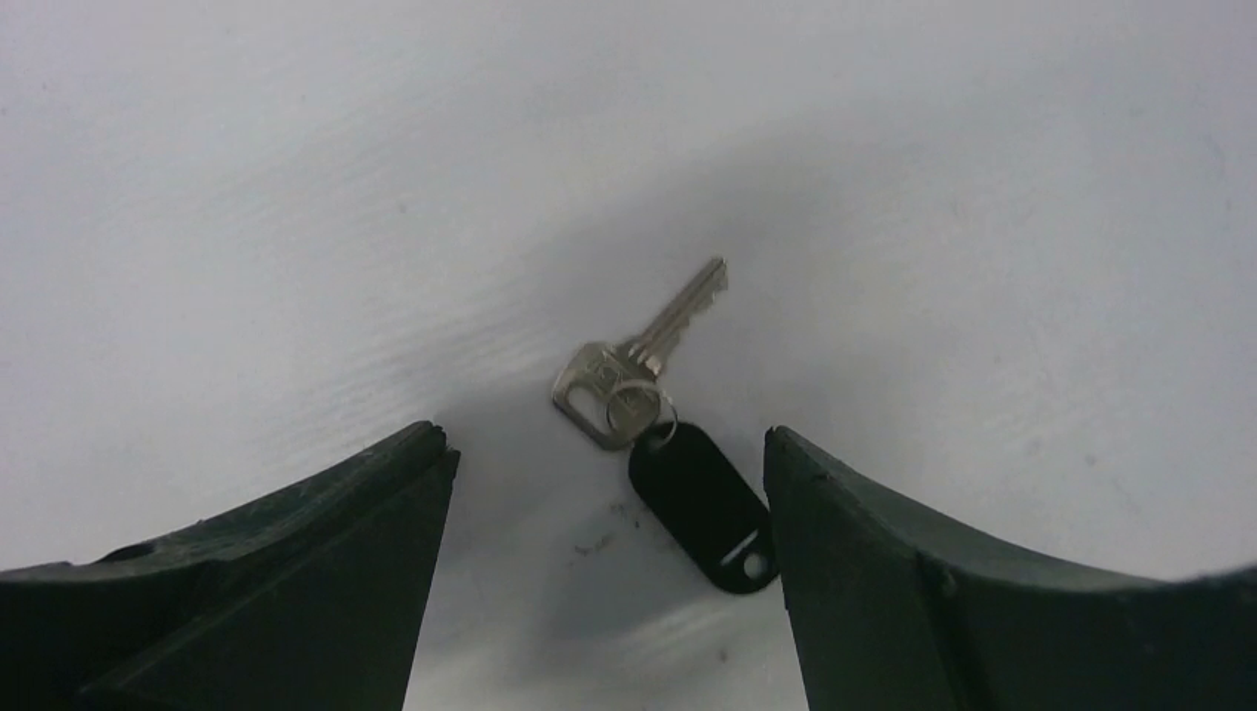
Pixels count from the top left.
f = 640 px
How far away from the viewer does the black-headed key sit?
Options: 0.15 m | 0.29 m | 0.58 m | 0.08 m
-> 0.15 m
How wide is the black-headed key from the gripper's point of view, in m? No need to be exact.
-> 0.02 m
How long is the black-headed key from one end to the other?
Options: 0.02 m | 0.05 m | 0.03 m
-> 0.05 m
